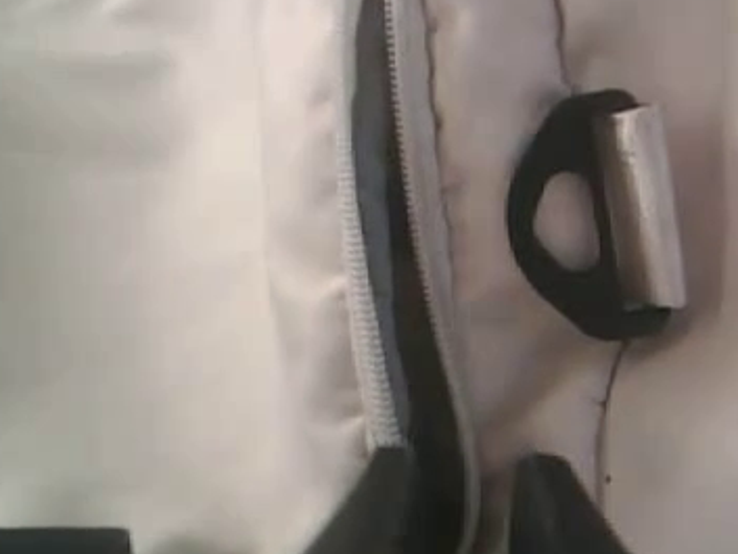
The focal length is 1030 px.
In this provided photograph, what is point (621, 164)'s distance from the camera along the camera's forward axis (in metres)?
0.190

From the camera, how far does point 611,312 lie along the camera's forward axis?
193 mm

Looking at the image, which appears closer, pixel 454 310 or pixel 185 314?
pixel 454 310

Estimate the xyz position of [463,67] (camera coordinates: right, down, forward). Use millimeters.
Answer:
(18, -40, 198)

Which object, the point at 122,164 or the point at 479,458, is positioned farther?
the point at 122,164

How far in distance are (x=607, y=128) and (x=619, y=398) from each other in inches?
2.03

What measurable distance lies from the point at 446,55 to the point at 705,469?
0.299 feet

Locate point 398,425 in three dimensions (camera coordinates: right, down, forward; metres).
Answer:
(0.005, 0.027, 0.188)

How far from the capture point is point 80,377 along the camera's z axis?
0.288 m

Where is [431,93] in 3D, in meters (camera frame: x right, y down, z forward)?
(0.012, -0.036, 0.201)

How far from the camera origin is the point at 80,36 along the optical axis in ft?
1.110

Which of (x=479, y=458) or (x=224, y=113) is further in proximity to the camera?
(x=224, y=113)

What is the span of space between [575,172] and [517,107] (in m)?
0.017

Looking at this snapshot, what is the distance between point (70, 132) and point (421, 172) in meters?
0.163

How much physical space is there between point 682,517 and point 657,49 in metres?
0.087

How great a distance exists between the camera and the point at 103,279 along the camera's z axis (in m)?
0.301

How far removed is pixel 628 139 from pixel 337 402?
73 mm

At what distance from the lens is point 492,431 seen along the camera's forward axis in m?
0.193

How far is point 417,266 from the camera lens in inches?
7.80

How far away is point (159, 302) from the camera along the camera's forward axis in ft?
0.952

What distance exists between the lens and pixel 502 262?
0.198m
